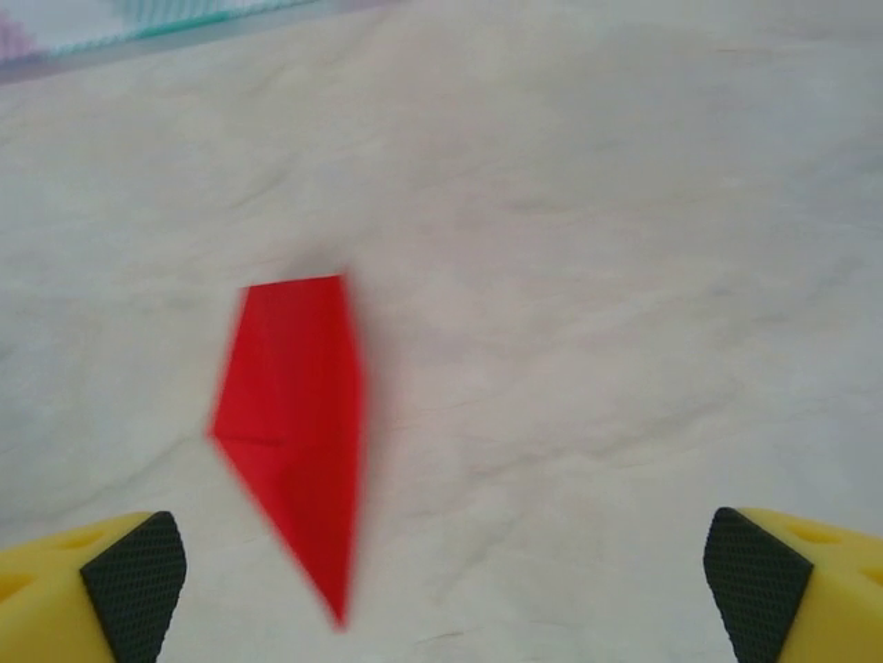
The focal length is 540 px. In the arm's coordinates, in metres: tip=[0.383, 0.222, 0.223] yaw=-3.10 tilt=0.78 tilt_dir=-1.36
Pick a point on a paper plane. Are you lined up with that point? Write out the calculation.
Paper plane: pixel (297, 428)
Where the gripper would land if lowered vertically: (506, 514)
Gap right in the picture ~ -0.111 m
Gap up in the picture ~ 0.046 m
Picture right, in the arm's axes = (cos(yaw), sin(yaw)) = (cos(-3.10), sin(-3.10)) = (-0.999, -0.042)
Picture up, in the arm's axes = (-sin(yaw), cos(yaw)) = (0.042, -0.999)
Move = gap right * picture right + gap up * picture up = -0.111 * (-0.999, -0.042) + 0.046 * (0.042, -0.999) = (0.113, -0.041) m
Target = tip + move = (0.383, 0.222) + (0.113, -0.041) = (0.496, 0.181) m
Length of the move = sqrt(0.113**2 + (-0.041)**2) = 0.120 m
Lined up (within 0.02 m)? 0.120 >= 0.02, so no
